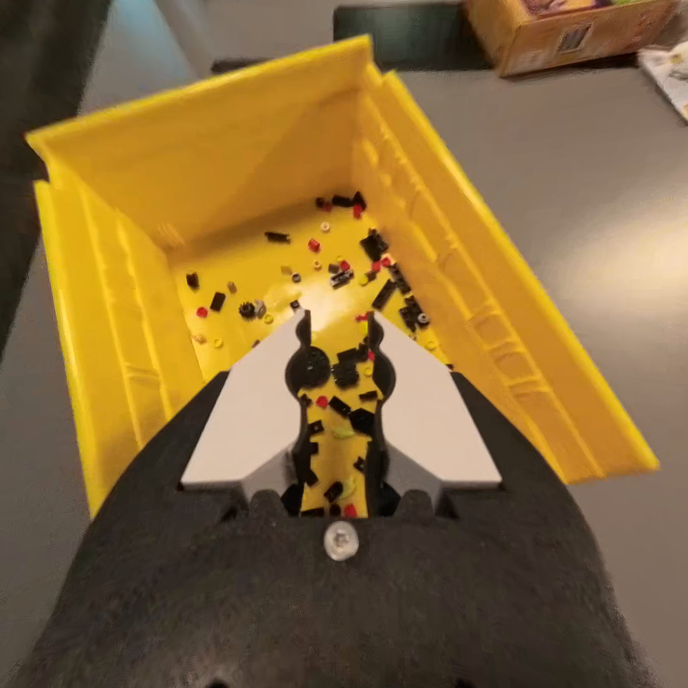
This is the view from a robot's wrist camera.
Input: Any idea how far the spot at pixel [41, 190] is from the spot at pixel [3, 215] in mm? Reply in plain English.
Output: The distance is about 1524 millimetres.
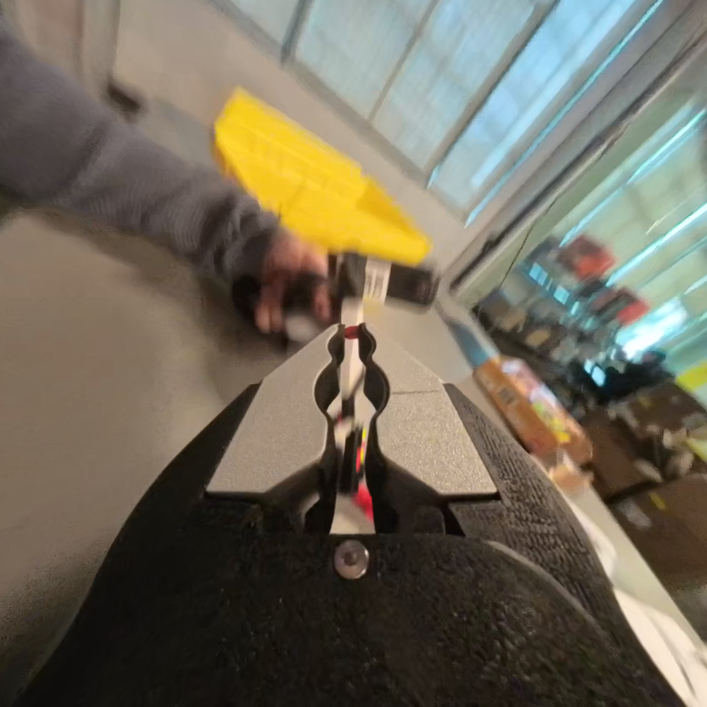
Input: Any idea how far the spot at pixel [596, 447] is from the spot at pixel [666, 15] in mm? Reply in plain English.
Output: The distance is about 3476 millimetres.
